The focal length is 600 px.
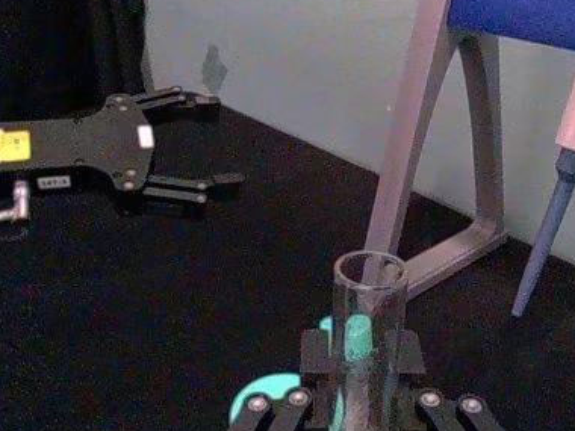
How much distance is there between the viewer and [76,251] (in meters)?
0.517

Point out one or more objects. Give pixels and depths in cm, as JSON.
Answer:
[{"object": "test tube", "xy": [368, 324], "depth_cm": 13.6}]

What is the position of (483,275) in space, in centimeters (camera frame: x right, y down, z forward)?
(15.7, 4.8, 47.2)

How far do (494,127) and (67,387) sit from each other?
0.340 meters

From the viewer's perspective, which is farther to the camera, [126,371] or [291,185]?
[291,185]

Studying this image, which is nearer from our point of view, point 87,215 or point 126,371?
point 126,371

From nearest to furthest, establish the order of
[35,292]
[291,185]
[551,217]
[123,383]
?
[551,217]
[123,383]
[35,292]
[291,185]

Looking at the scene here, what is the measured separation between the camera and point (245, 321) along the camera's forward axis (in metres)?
0.433

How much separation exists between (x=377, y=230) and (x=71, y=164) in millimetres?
201

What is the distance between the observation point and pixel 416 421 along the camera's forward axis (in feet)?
0.457

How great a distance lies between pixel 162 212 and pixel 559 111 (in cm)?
31.0

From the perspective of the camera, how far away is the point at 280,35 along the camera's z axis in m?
0.699

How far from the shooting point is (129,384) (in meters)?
0.383

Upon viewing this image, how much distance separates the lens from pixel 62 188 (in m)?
0.370

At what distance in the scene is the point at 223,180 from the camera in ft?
1.208

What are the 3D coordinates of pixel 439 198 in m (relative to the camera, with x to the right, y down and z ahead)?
(0.151, -0.017, 0.584)

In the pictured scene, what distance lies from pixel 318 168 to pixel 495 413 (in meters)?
0.355

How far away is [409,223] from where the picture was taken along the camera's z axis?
1.793 ft
